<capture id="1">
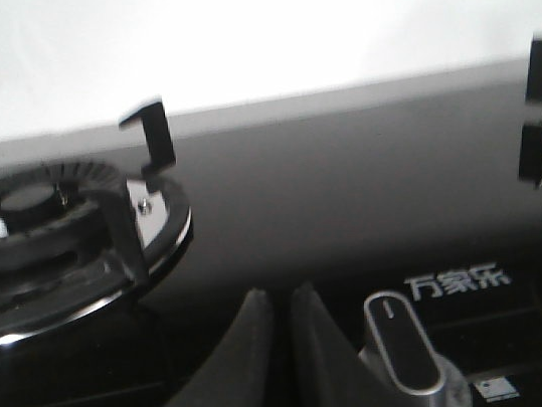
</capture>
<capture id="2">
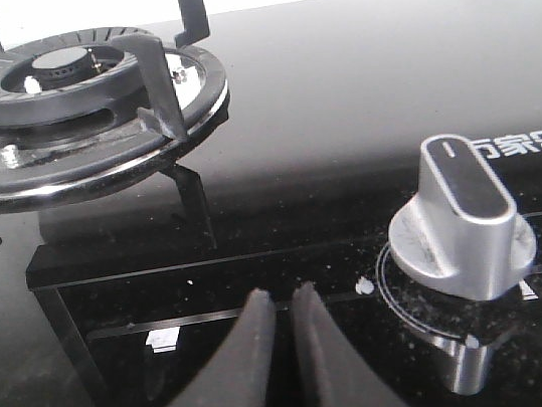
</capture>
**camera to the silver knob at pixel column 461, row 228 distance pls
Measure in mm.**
Approx. 128 mm.

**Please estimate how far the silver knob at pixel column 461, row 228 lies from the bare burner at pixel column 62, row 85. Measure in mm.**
Approx. 263 mm.

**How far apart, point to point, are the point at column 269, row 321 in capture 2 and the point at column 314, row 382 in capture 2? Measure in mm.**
Approx. 21 mm.

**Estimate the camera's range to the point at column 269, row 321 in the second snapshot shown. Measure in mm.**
Approx. 97 mm.

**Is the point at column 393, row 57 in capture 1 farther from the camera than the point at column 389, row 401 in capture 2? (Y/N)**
Y.

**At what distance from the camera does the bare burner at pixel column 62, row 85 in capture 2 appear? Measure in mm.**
Approx. 307 mm.

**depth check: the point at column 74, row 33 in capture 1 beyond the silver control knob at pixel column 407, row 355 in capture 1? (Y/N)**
Y.

